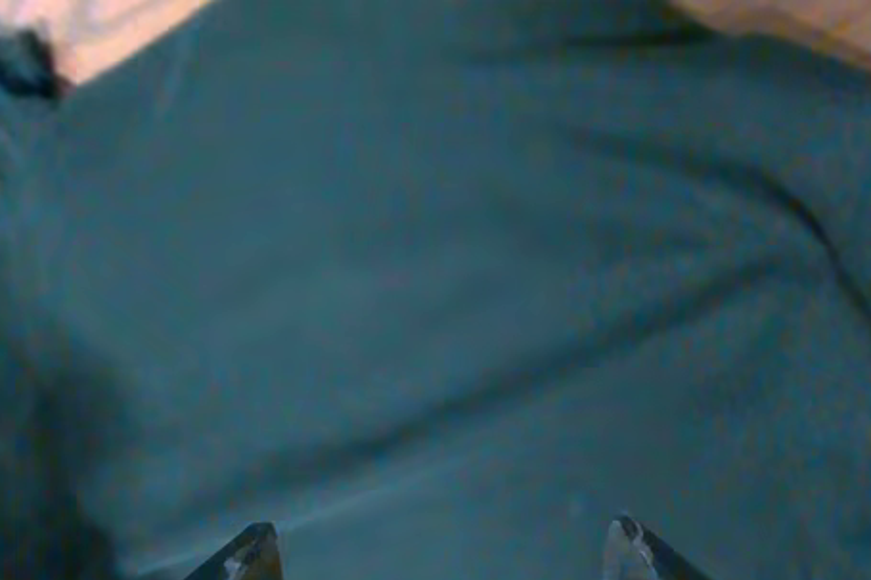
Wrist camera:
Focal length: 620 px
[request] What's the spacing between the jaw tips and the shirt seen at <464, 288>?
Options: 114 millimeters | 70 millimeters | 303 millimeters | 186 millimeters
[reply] 186 millimeters
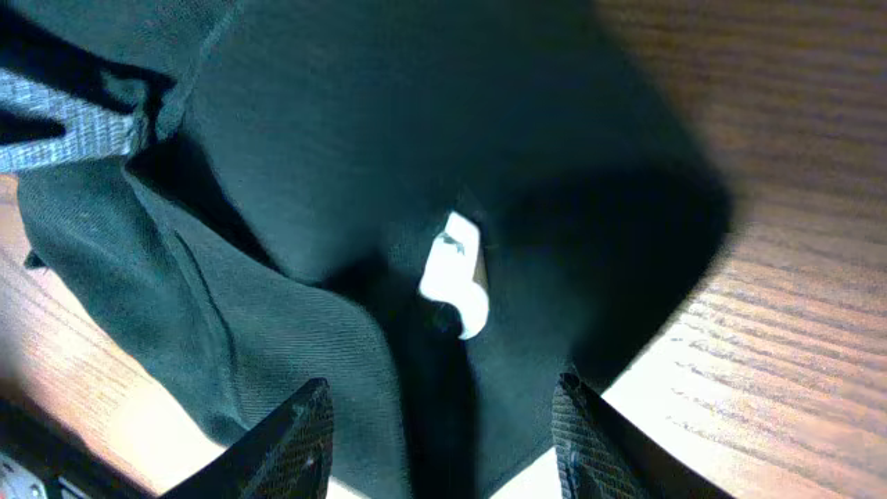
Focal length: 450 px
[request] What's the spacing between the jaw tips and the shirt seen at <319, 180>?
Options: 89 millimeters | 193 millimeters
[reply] 89 millimeters
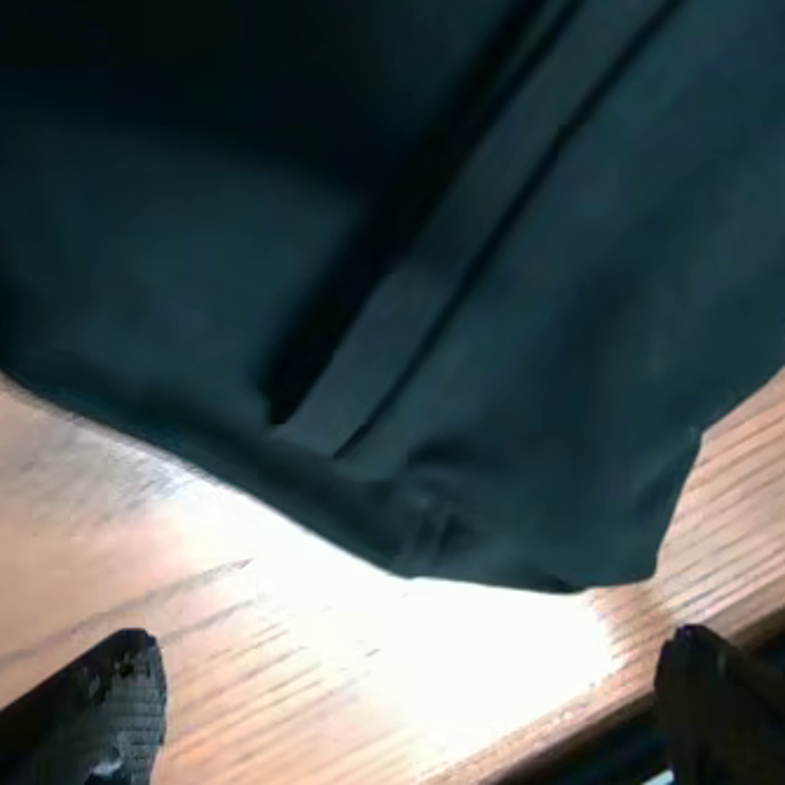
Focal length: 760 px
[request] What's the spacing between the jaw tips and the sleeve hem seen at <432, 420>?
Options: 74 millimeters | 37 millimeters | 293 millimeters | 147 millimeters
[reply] 74 millimeters
